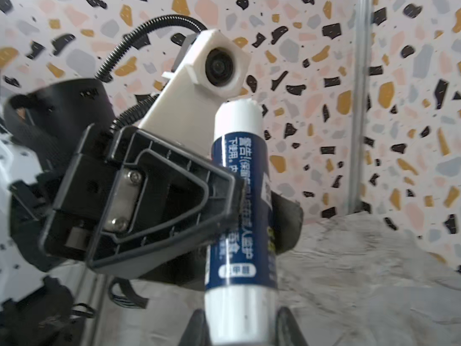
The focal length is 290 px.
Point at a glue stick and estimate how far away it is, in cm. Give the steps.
Position in the image: (257, 226)
Endpoints: (239, 344), (244, 99)
Apparent size = sqrt((244 - 239)^2 + (344 - 99)^2) = 245 px
Actual size ≈ 8.8 cm
Depth = focal length * actual size / apparent size = 290 * 8.8 / 245 = 10.4 cm
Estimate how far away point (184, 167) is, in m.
0.121
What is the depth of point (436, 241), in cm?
66.2
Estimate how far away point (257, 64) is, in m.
0.749
